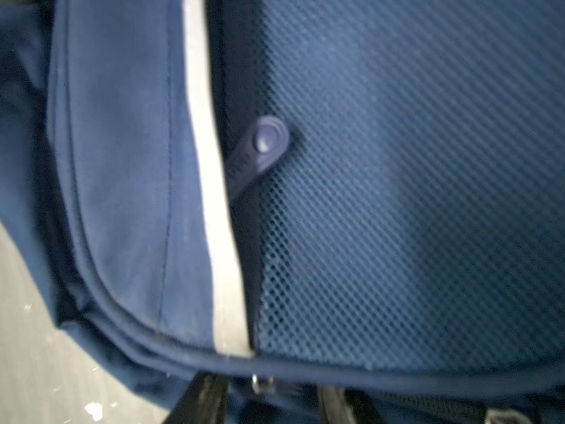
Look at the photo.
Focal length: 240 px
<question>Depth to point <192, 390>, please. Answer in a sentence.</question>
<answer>The picture puts point <192, 390> at a depth of 6.5 cm.</answer>
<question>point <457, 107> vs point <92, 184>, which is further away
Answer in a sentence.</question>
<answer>Looking at point <457, 107> and point <92, 184>, the one further back is point <92, 184>.</answer>
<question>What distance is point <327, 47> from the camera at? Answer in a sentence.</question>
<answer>The camera depth at point <327, 47> is 6.1 cm.</answer>
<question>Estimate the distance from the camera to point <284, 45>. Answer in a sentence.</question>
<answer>The camera sees point <284, 45> at a depth of 6.2 cm.</answer>
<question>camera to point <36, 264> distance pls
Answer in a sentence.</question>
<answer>The distance between the lens and point <36, 264> is 12.9 cm.</answer>
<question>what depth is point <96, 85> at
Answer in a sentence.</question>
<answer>Seen from the camera, point <96, 85> lies at a depth of 8.3 cm.</answer>
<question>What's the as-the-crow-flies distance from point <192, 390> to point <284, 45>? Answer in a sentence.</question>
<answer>As the crow flies, point <192, 390> to point <284, 45> is 9.1 cm.</answer>
